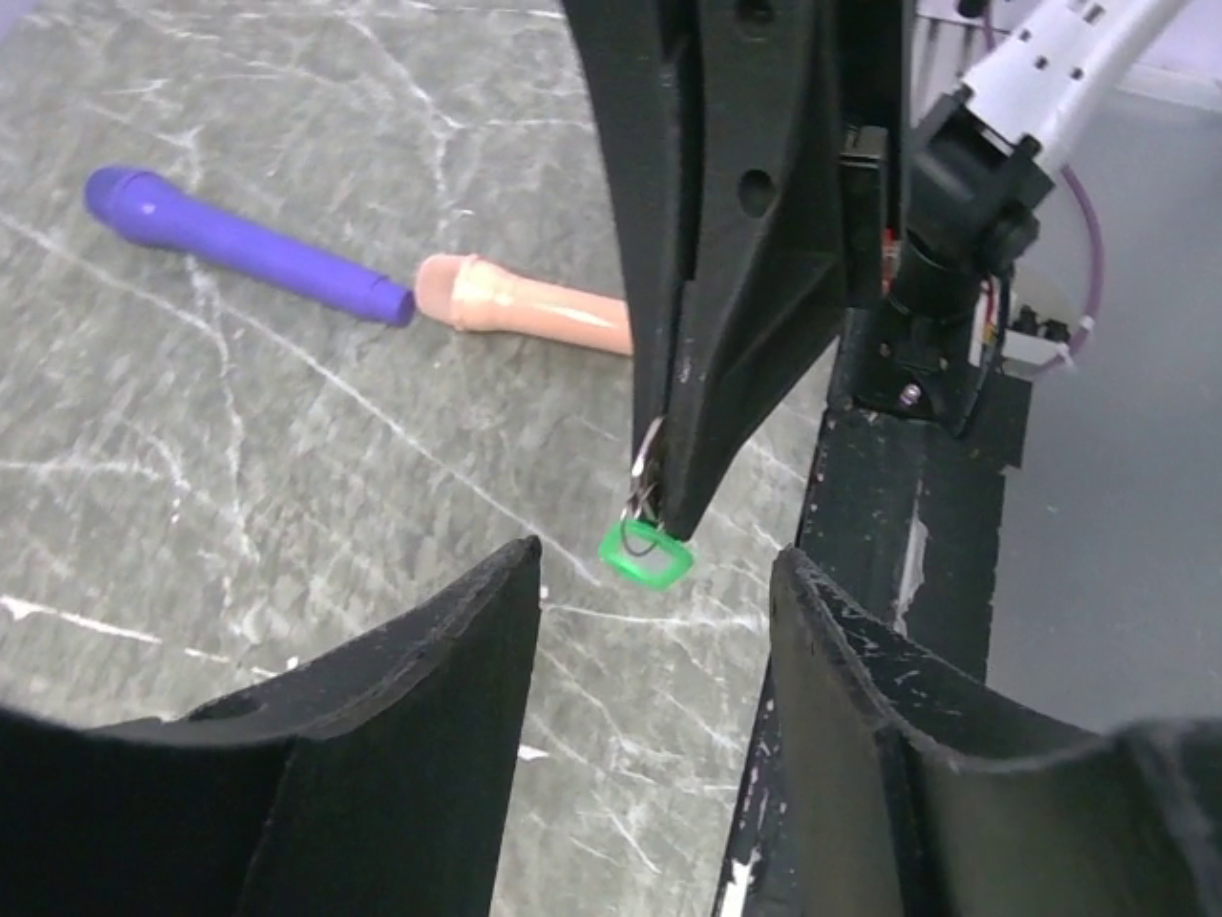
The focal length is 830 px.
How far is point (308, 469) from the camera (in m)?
0.504
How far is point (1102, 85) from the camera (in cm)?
41.1
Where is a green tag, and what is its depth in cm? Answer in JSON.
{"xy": [663, 554], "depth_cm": 20.9}
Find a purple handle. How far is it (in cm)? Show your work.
Location: (140, 205)
Edges: (87, 181), (404, 324)
Size in pixels = sqrt((404 - 87)**2 + (324 - 181)**2) = 348 px
True size ~ 23.4 cm
Depth = focal length * true size / size in pixels = 830 * 23.4 / 348 = 55.8 cm
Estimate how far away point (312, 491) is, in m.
0.497
